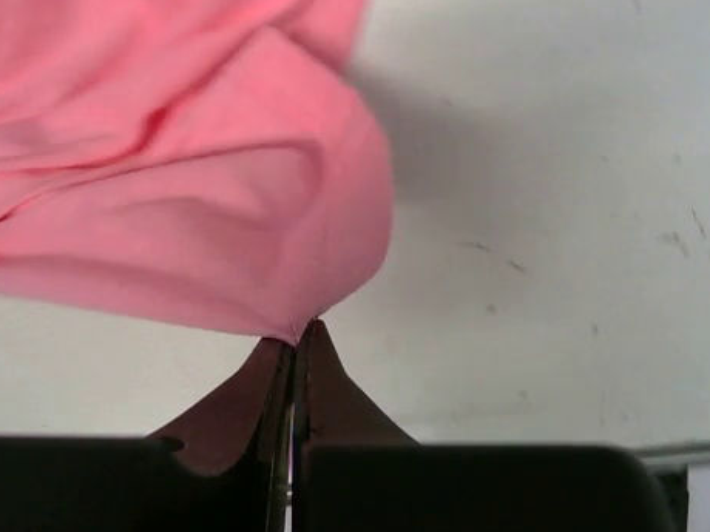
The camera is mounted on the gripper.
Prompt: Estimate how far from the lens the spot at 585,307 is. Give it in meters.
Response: roughly 0.292 m

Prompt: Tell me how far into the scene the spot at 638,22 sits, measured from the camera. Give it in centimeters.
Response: roughly 22.7 cm

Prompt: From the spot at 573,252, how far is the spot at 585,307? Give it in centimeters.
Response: roughly 3.2 cm

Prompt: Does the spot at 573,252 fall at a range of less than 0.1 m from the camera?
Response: no

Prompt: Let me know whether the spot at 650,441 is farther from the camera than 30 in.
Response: no

